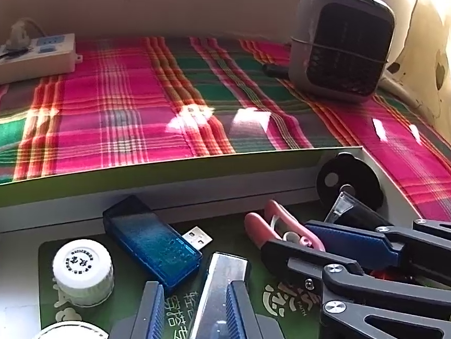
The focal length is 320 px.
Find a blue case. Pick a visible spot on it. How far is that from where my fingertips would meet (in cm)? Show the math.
Where the fingertips would meet: at (191, 292), depth: about 13.1 cm
Blue case: at (130, 222), depth: about 15.8 cm
Forward = object depth - fingertip depth = 15.8 - 13.1 = 2.7 cm
Right of the fingertips: about -3.0 cm
Down from the fingertips: about -2.8 cm
Total distance = sqrt(forward^2 + right^2 + down^2) = sqrt(2.7^2 + (-3.0)^2 + (-2.8)^2) = 4.9 cm
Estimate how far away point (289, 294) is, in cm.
15.7
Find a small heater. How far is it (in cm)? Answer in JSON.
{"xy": [344, 28], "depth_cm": 27.1}
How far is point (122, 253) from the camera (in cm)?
16.3
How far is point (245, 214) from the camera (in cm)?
19.2
